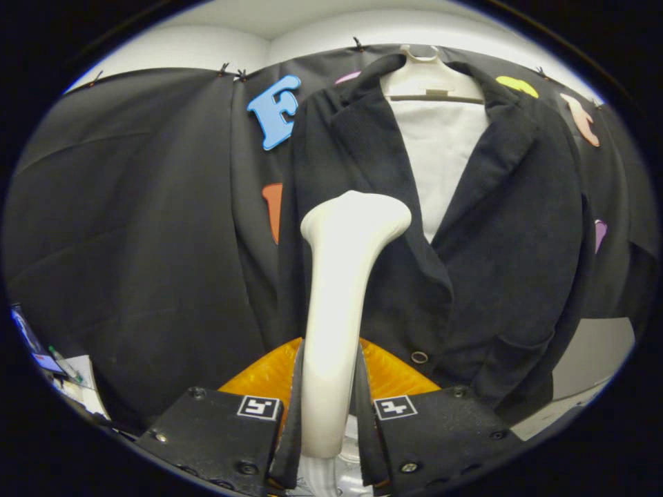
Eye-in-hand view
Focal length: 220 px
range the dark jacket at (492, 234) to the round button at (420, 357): 7.6 inches
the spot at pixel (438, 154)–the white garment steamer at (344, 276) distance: 7.2 inches
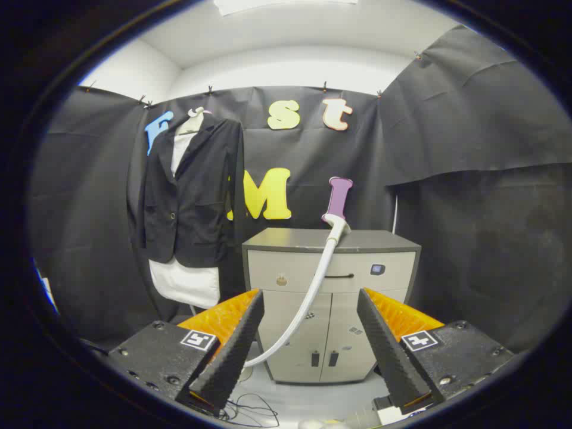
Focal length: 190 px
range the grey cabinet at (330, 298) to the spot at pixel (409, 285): 10.4 inches
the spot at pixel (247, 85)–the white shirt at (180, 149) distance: 34.1 inches
